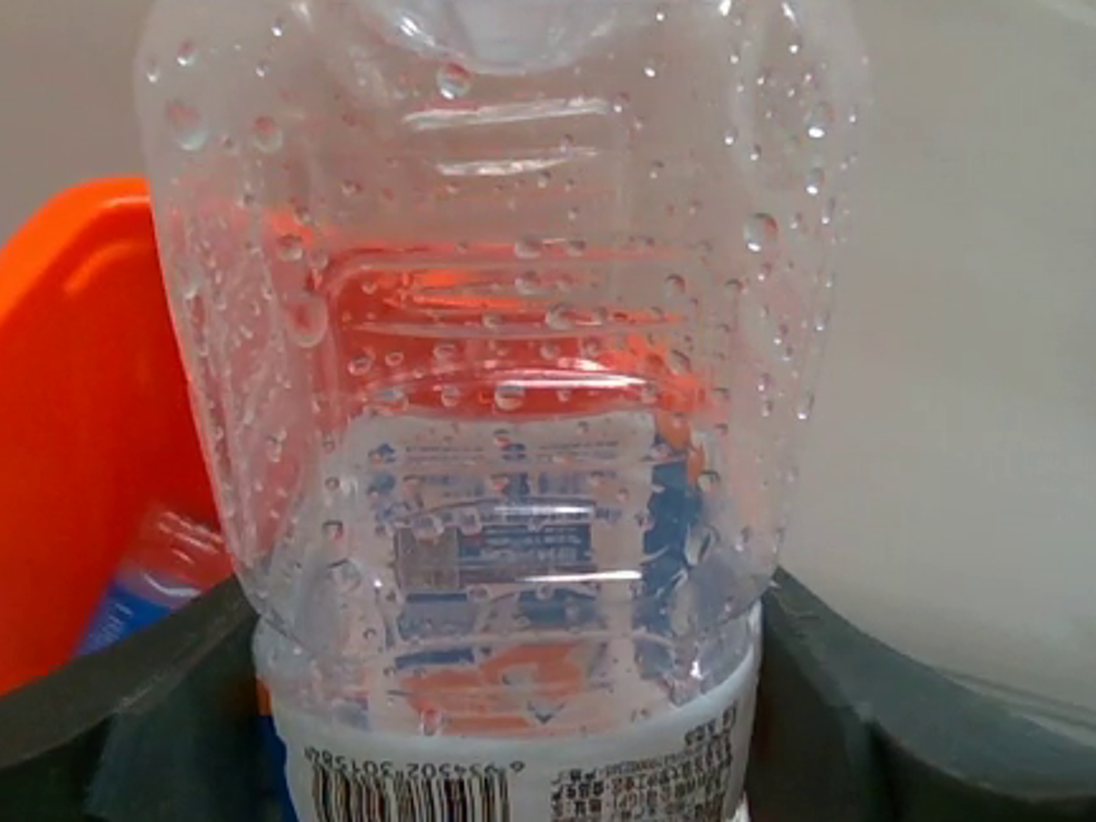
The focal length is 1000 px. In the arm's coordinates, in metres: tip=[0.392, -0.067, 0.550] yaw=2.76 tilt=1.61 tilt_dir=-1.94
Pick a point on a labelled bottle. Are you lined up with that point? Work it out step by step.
Labelled bottle: at (501, 204)
Where the gripper would land if lowered straight down: (521, 573)
Gap right in the picture ≈ -0.022 m
Gap up in the picture ≈ 0.005 m
Picture right, in the arm's axes = (cos(yaw), sin(yaw)) = (cos(2.76), sin(2.76)) = (-0.928, 0.372)
Picture up, in the arm's axes = (-sin(yaw), cos(yaw)) = (-0.372, -0.928)
Move = gap right × picture right + gap up × picture up = -0.022 × (-0.928, 0.372) + 0.005 × (-0.372, -0.928) = (0.019, -0.013) m
New position = tip + move = (0.392, -0.067) + (0.019, -0.013) = (0.411, -0.080) m
Distance to move = √(0.019² + (-0.013)²) = 0.023 m
Lined up (within 0.02 m)? 0.023 ≥ 0.02, so no
